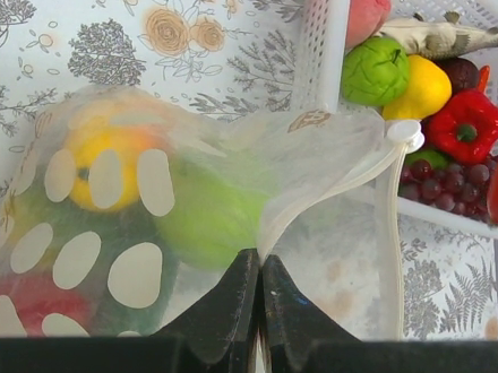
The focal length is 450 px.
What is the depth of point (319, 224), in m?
0.47
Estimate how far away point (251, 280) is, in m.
0.11
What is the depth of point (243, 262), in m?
0.13
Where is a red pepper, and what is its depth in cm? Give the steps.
Pixel: (468, 127)
Endpoints: (446, 153), (486, 97)
Size in the image = √((486 − 446)² + (153 − 97)²) = 69 px
Real size ≈ 7.2 cm
Distance = focal length × real size ÷ size in the image = 450 × 7.2 ÷ 69 = 47.0 cm
